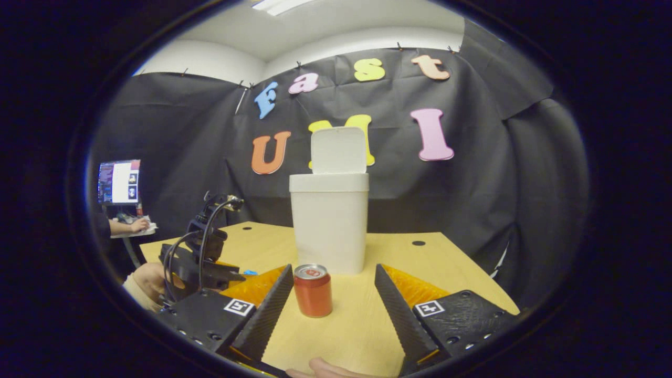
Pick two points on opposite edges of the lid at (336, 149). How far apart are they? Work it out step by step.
Physical size ≈ 19.1 cm
Opposite edges: (310, 150), (365, 149)
Size in pixels = √((365 - 310)² + (150 - 149)²) = 55 px
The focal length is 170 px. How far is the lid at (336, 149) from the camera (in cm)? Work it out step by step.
Distance from the camera = focal length · physical size / size in pixels = 170 · 19.1 / 55 = 59.0 cm
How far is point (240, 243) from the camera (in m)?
0.596
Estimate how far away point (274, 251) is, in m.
0.552
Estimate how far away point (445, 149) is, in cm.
59.9
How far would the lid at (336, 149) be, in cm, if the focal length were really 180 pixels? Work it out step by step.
Distance from the camera = focal length · physical size / size in pixels = 180 · 19.1 / 55 = 62.5 cm
